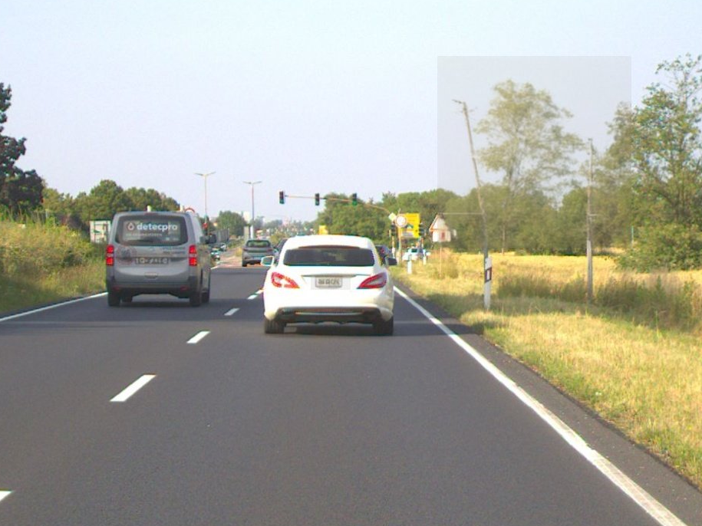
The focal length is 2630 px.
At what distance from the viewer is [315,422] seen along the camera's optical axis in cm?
2065

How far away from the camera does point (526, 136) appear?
2407 inches

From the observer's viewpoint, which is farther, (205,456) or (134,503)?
(205,456)

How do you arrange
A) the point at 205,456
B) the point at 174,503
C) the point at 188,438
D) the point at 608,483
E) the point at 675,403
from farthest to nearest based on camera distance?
the point at 675,403 → the point at 188,438 → the point at 205,456 → the point at 608,483 → the point at 174,503

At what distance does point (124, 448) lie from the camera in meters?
18.1

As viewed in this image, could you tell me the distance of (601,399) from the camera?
23732 millimetres

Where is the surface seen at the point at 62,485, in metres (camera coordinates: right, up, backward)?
(-1.70, -1.31, -15.51)

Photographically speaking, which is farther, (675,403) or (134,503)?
(675,403)

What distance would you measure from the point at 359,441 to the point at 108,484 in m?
3.77

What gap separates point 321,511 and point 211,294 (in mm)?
36935

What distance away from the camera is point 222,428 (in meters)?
20.0

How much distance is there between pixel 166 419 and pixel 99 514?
646 centimetres

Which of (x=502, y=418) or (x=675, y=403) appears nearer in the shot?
(x=502, y=418)

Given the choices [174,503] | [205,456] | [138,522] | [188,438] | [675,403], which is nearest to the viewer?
[138,522]

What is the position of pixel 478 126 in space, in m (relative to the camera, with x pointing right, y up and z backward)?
(2.95, 3.15, -60.86)

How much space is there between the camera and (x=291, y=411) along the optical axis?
21.9 metres

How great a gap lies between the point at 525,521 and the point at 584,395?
10941 mm

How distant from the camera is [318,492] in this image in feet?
50.2

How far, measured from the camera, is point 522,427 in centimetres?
2013

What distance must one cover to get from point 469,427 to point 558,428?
685 millimetres

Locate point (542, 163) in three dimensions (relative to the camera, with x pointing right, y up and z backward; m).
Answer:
(4.47, 2.30, -61.16)

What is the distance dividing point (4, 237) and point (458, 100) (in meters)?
11.5

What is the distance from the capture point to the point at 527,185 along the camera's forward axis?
61.2m
